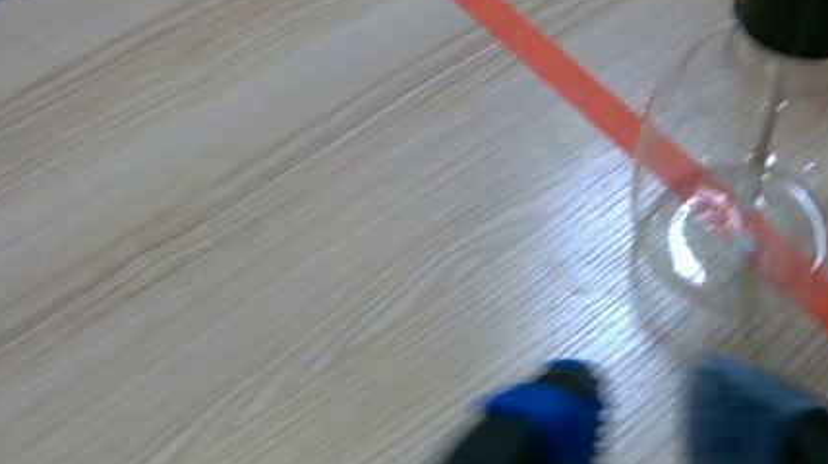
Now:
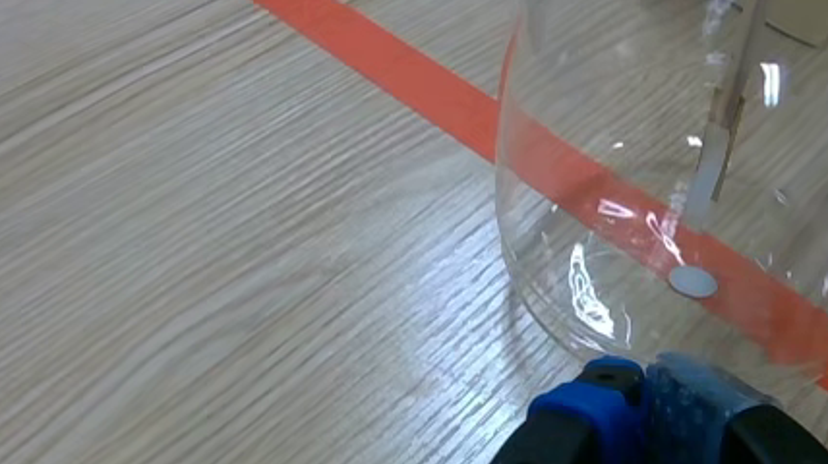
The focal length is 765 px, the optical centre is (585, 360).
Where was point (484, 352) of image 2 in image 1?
[617, 275]
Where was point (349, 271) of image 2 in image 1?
[545, 221]
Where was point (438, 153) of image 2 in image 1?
[602, 149]
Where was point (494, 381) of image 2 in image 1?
[621, 291]
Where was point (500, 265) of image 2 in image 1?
[631, 225]
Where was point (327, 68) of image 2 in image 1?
[537, 86]
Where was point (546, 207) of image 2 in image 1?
[662, 191]
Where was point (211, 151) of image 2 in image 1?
[469, 140]
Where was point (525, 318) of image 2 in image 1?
[642, 257]
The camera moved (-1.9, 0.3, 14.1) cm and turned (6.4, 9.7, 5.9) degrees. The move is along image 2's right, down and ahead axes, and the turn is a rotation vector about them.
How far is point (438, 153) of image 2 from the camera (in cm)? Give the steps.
In image 1: (602, 149)
Lens distortion: small
With the camera's turn undone = (602, 149) rotated by (-6.4, -9.7, -5.9) degrees = (456, 243)
Parallax in y = 243 - 153 = 90 px
Pixels from centre = 243 - 360 = -117 px
Depth = (focal length × move down - pixels from centre × move ahead) / parallax = (765 × 0.3 - (-117) × 14.1) / 90 = (229.5 - (-1649.7)) / 90 = 1879.2 / 90 = 20.9 cm
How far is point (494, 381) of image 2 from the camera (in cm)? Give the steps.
In image 1: (621, 291)
Lens distortion: small
With the camera's turn undone = (621, 291) rotated by (-6.4, -9.7, -5.9) degrees = (488, 380)
Parallax in x = 488 - 494 = -6 px, too small to triangulate
Depth by eye ≈ 17.4 cm
